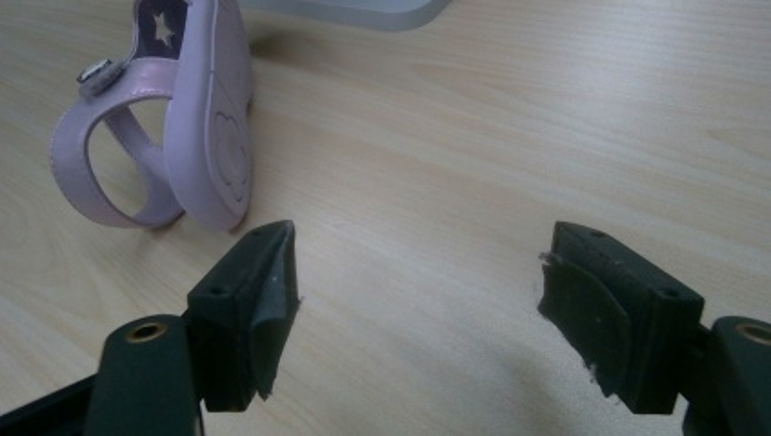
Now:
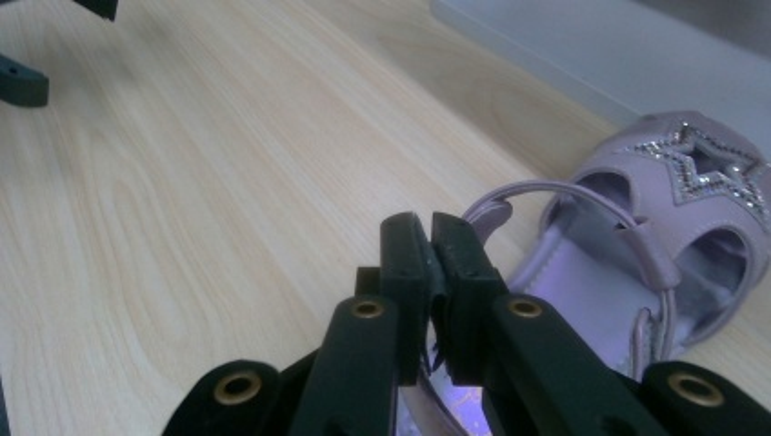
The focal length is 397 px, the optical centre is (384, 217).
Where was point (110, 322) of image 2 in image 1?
out of view
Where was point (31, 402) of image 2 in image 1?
out of view
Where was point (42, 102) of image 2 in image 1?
out of view
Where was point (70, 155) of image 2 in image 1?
out of view
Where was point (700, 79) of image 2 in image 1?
out of view
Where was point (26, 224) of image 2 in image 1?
out of view
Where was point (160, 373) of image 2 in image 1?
out of view
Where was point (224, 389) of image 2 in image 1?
on the gripper
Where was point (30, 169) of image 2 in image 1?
out of view
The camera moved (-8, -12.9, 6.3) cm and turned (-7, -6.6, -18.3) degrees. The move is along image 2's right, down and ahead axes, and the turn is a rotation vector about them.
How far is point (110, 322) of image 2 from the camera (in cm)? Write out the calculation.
In image 1: out of view, so can't triangulate
Depth by eye ≈ 16.2 cm
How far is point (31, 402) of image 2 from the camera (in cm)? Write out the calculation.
In image 1: out of view, so can't triangulate
Depth by eye ≈ 14.7 cm
